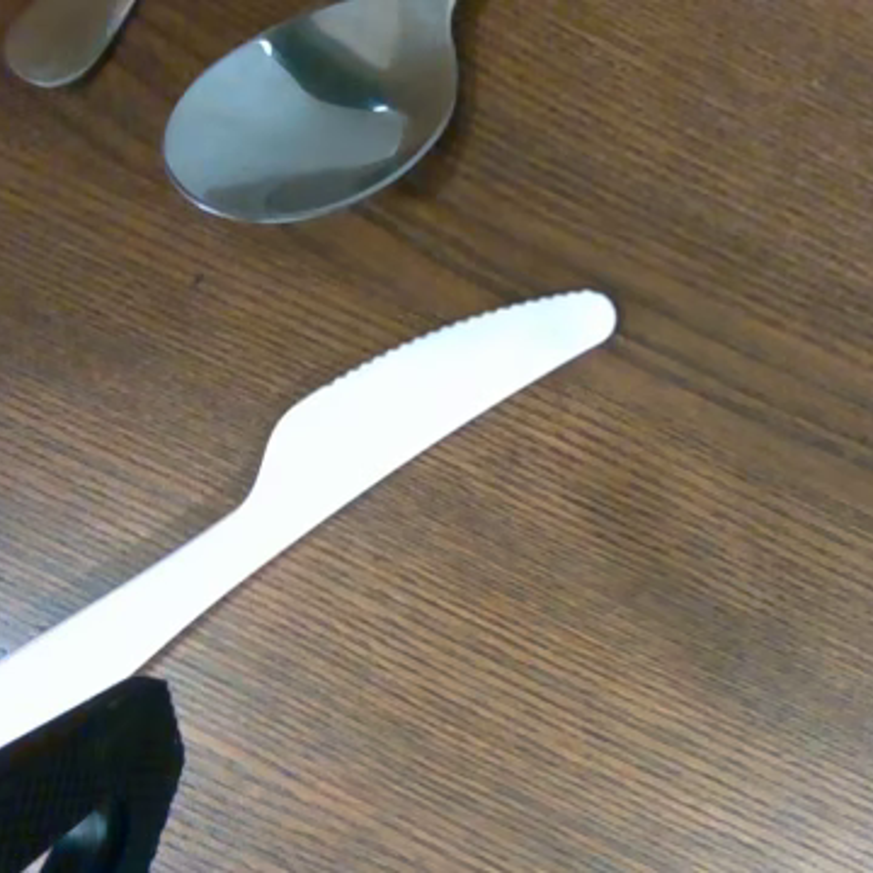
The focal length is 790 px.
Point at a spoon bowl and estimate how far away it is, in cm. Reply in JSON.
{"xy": [311, 122], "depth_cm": 16.1}
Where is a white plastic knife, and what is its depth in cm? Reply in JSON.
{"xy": [263, 522], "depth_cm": 15.9}
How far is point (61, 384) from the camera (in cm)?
16.3
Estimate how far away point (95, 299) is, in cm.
16.4
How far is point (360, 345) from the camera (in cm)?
16.3
